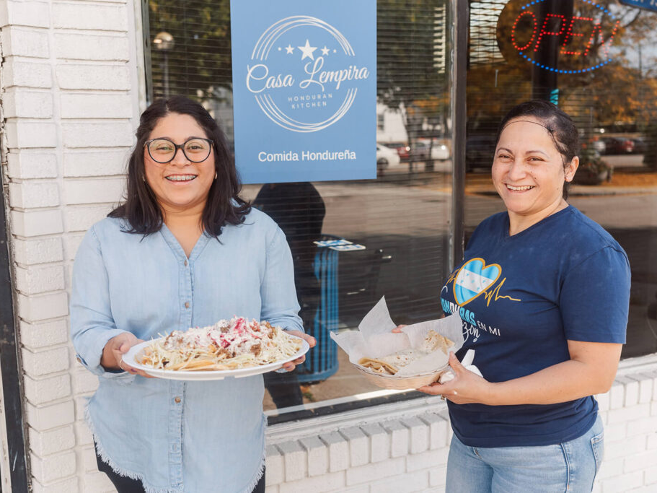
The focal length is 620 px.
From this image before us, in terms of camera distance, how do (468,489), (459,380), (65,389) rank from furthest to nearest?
(65,389) → (468,489) → (459,380)

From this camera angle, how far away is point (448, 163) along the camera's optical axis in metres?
3.24

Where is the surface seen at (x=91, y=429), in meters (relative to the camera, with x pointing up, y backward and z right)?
(-0.61, -2.06, -0.79)

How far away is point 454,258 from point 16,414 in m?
2.20

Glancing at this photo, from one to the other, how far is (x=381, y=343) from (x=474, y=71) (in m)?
1.87

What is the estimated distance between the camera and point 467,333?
6.53 feet

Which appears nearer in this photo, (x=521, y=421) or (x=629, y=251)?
(x=521, y=421)

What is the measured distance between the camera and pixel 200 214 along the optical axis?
2.01m

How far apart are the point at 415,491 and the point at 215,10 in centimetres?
249

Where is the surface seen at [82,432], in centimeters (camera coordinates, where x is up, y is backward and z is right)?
(-77, -255, -102)

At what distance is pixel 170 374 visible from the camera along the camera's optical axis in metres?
1.58

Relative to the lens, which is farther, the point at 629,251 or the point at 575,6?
the point at 629,251

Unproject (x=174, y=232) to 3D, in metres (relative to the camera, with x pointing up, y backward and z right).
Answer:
(0.04, -2.00, -0.50)

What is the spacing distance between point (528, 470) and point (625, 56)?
3107mm

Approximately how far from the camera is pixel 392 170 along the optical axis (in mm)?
3113

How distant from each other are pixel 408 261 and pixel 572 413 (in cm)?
151

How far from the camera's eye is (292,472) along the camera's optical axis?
2834 millimetres

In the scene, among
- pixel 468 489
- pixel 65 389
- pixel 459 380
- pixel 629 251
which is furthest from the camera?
pixel 629 251

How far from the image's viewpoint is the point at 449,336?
194 cm

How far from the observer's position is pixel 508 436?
6.11 feet

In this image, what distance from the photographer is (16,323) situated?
247 centimetres

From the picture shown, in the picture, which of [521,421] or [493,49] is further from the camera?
[493,49]

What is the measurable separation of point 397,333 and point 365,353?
14cm
